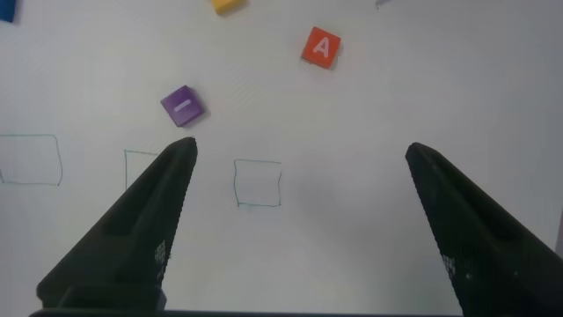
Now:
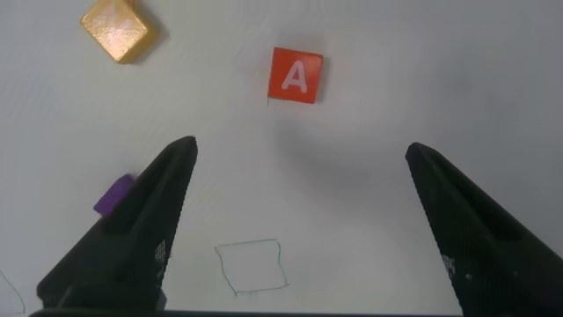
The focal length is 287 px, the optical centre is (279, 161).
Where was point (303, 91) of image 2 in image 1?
[325, 56]
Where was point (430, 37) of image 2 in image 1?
[403, 49]
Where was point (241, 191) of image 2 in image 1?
[266, 119]
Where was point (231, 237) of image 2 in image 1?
[249, 154]
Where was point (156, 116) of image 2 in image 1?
[223, 52]
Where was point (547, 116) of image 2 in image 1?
[466, 116]
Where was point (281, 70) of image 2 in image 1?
[315, 40]
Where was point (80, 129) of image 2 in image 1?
[168, 47]
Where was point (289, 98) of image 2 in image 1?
[315, 60]
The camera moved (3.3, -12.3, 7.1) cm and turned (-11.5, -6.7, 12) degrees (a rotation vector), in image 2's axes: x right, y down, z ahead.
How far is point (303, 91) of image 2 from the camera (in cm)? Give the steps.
Match in image 1: (325, 56)
Lens distortion: small
Without the rotation = (325, 56) rotated by (11.5, 6.7, -12) degrees = (334, -31)
Shift in y = -31 − 91 = -122 px
Pixels from centre = -31 − 161 = -192 px
Depth = (focal length × move down − pixels from centre × move ahead) ÷ shift = (287 × (-12.3) − (-192) × 7.1) ÷ (-122) = (-3530.1 − (-1363.2)) ÷ (-122) = -2166.9 ÷ (-122) = 17.8 cm
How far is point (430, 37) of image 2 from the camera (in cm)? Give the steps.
Match in image 1: (403, 49)
Lens distortion: small
Without the rotation = (403, 49) rotated by (11.5, 6.7, -12) degrees = (425, -66)
Shift in y = -66 − 37 = -103 px
Pixels from centre = -66 − 161 = -227 px
Depth = (focal length × move down − pixels from centre × move ahead) ÷ shift = (287 × (-12.3) − (-227) × 7.1) ÷ (-103) = (-3530.1 − (-1611.7)) ÷ (-103) = -1918.4 ÷ (-103) = 18.6 cm
